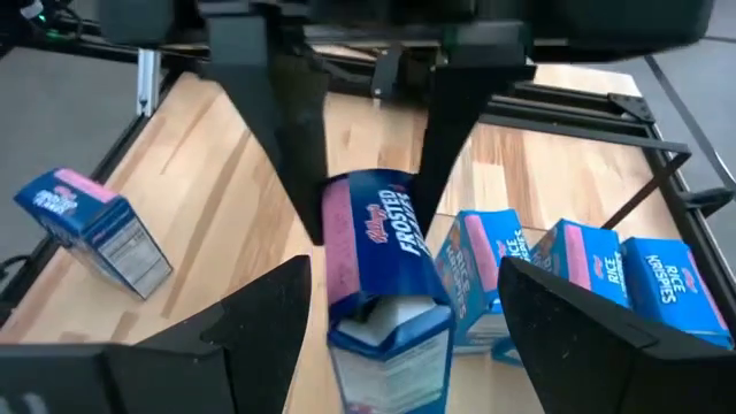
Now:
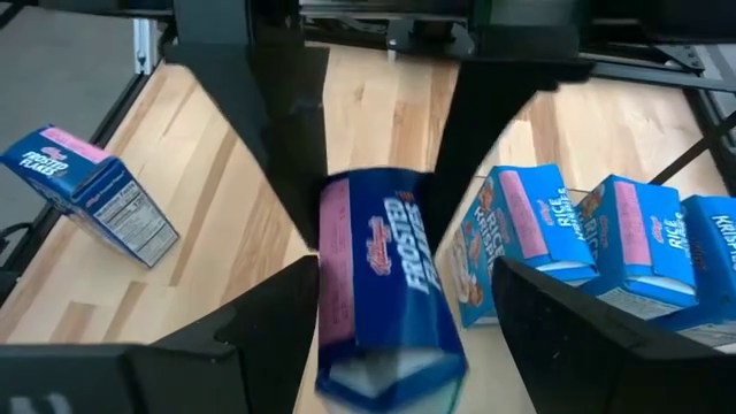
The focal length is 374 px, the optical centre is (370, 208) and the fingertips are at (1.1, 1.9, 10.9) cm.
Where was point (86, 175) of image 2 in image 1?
[95, 213]
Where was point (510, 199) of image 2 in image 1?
[473, 240]
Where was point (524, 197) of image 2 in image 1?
[485, 238]
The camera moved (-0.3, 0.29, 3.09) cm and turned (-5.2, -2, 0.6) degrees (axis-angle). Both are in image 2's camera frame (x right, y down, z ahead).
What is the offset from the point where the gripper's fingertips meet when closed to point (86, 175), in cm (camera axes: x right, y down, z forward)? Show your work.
Match in image 1: (95, 213)
Lens distortion: small
Without the rotation = (95, 213) rotated by (5.2, 2, -0.6) degrees = (114, 182)
Shift in x = 114 - 86 = 28 px
Pixels from centre = 114 - 370 = -256 px
Depth = (focal length * move right - pixels from centre * move ahead) / shift = (374 * (-0.3) - (-256) * 3.09) / 28 = (-112.2 - (-791.04)) / 28 = 678.84 / 28 = 24.2 cm
Right of the camera ~ -18.6 cm
Down from the camera ~ -2.2 cm
From the fingertips = (right, down, depth) - fingertips = (-18.6, -2.2, 24.2) - (1.1, 1.9, 10.9) = (-19.7, -4.1, 13.3) cm
Would closing now pinch that exact spot? no
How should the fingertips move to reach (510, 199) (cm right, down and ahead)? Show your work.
Match in image 1: (473, 240)
Lens distortion: small
Without the rotation = (473, 240) rotated by (5.2, 2, -0.6) degrees = (487, 205)
Shift in x = 487 - 510 = -23 px
Pixels from centre = 487 - 370 = 117 px
Depth = (focal length * move right - pixels from centre * move ahead) / shift = (374 * (-0.3) - 117 * 3.09) / (-23) = (-112.2 - 361.53) / (-23) = -473.73 / (-23) = 20.6 cm
Right of the camera = (x - centre x) * depth / focal length = (510 - 370) * 20.6 / 374 = 7.7 cm
Down from the camera = (y - centre y) * depth / focal length = (199 - 208) * 20.6 / 374 = -0.5 cm
From the fingertips = (right, down, depth) - fingertips = (7.7, -0.5, 20.6) - (1.1, 1.9, 10.9) = (6.6, -2.4, 9.7) cm
Would closing now pinch that exact spot? no
